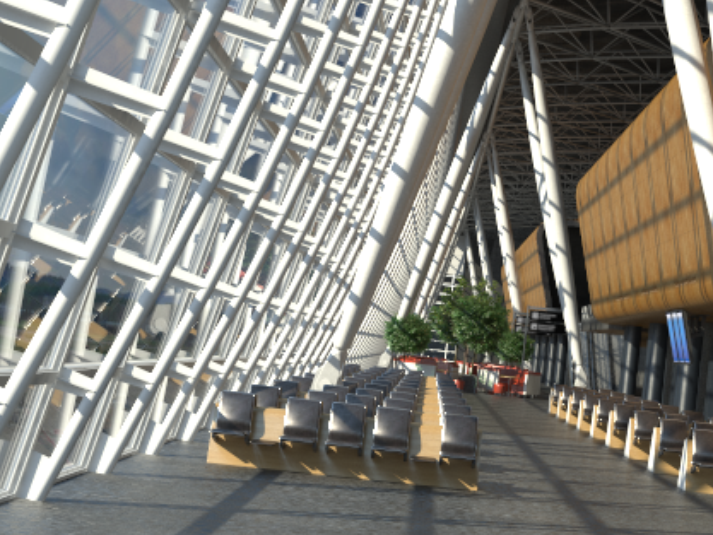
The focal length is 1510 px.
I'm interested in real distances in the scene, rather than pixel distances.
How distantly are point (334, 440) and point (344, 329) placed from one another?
7.81 m

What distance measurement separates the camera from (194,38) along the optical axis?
33.6 ft

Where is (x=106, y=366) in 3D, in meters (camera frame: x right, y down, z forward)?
(-2.14, 0.85, 12.86)

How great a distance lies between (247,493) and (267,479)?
5.25 ft

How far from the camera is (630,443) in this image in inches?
1060

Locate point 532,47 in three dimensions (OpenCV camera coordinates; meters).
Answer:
(6.51, -8.11, 56.42)

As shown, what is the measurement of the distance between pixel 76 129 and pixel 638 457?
58.3 ft

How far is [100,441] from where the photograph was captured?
51.2 feet

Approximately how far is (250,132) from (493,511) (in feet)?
18.8

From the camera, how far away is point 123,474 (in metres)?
15.7

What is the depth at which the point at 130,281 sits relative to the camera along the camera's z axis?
586 inches

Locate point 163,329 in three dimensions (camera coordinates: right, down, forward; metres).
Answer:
(-2.25, 0.72, 17.56)

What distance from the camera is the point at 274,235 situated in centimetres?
1828

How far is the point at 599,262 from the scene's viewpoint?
1975 inches

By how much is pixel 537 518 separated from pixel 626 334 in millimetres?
38066

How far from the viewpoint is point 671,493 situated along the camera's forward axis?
20.3 meters

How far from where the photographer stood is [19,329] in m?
11.5

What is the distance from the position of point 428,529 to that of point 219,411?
199 inches
